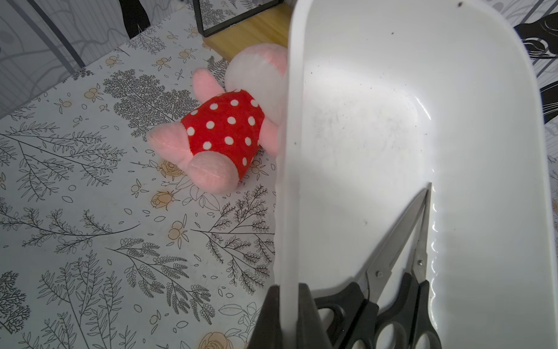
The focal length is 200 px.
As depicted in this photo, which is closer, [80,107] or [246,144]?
[246,144]

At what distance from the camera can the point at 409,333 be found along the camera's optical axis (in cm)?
12.8

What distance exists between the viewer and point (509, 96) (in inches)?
4.79

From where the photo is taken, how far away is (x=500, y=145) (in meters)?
0.130

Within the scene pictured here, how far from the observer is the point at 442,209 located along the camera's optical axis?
0.508 feet

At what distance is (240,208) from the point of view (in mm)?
223

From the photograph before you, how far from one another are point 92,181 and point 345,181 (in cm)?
24.3

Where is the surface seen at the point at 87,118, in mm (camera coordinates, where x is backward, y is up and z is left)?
(-239, 59, 216)

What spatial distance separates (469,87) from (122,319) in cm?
30.6

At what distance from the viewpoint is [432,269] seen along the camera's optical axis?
0.151 m

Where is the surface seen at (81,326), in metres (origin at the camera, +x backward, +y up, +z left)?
(-0.162, -0.111, 0.153)

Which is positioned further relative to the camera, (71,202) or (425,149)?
(71,202)

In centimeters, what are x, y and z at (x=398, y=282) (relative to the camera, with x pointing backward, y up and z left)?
(-13.7, -6.9, -8.2)

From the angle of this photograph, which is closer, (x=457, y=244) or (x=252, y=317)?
(x=457, y=244)

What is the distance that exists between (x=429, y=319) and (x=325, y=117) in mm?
149

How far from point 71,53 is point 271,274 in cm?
39.7

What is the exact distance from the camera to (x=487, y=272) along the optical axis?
0.131 m

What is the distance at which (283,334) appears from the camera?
64mm

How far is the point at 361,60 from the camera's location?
14.2cm

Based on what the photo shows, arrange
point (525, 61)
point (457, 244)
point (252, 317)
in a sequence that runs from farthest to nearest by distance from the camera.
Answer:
1. point (252, 317)
2. point (457, 244)
3. point (525, 61)

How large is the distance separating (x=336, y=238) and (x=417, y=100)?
12.1 centimetres

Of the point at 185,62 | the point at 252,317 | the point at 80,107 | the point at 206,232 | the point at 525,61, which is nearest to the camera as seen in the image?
the point at 525,61

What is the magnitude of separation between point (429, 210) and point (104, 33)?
1.586 ft
